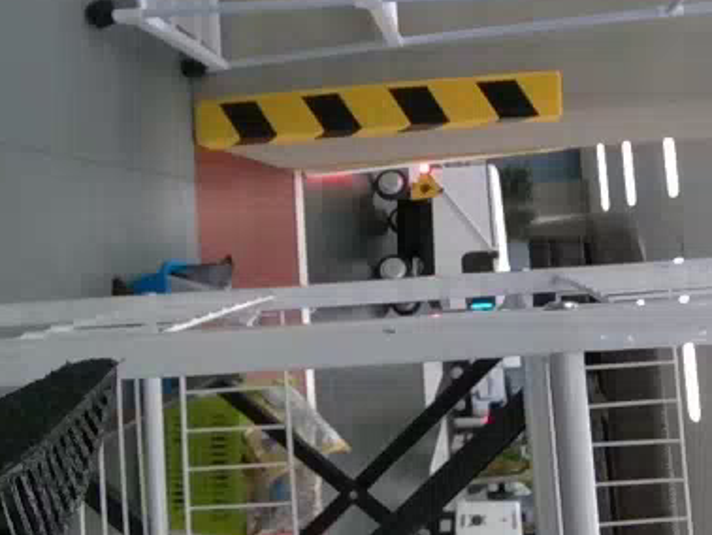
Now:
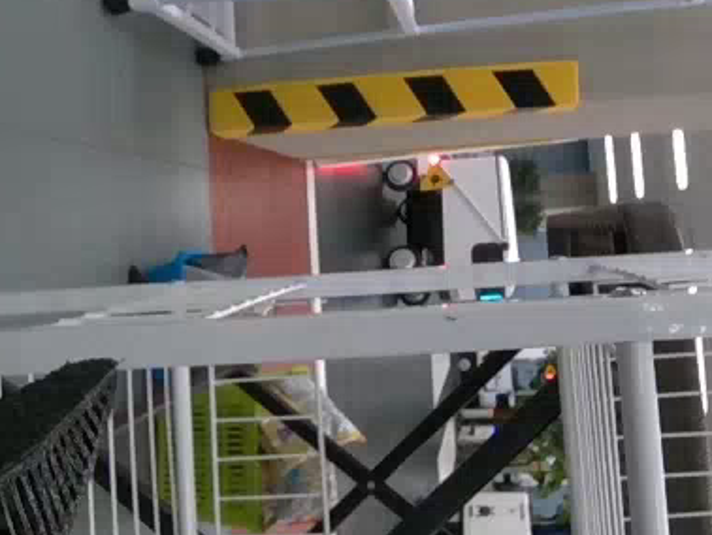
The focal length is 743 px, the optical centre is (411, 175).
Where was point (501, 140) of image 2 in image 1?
[489, 149]
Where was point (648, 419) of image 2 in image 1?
[577, 427]
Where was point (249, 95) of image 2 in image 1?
[235, 106]
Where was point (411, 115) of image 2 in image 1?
[396, 126]
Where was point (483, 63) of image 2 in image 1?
[467, 73]
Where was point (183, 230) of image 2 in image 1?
[169, 241]
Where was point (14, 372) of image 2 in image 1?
out of view
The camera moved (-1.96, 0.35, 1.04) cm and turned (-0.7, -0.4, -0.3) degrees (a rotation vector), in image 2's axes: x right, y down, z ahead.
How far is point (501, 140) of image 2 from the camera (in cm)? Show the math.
Same point in image 1: (489, 149)
Lens distortion: small
Corrected for the turn = (489, 149) rotated by (0.7, 0.4, 0.3) degrees = (494, 140)
Shift in x = 494 − 501 = -7 px, too small to triangulate
Depth ≈ 203.1 cm
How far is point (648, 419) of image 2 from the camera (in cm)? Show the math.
Same point in image 1: (577, 427)
Lens distortion: small
Corrected for the turn = (577, 427) rotated by (0.7, 0.4, 0.3) degrees = (580, 418)
Shift in x = 580 − 648 = -68 px
Pixels from centre = 580 − 411 = 169 px
Depth = (focal length × move right − pixels from centre × move ahead) / shift = (743 × (-1.96) − 169 × 1.04) / (-68) = (-1456.28 − 175.76) / (-68) = -1632.04 / (-68) = 24.0 cm
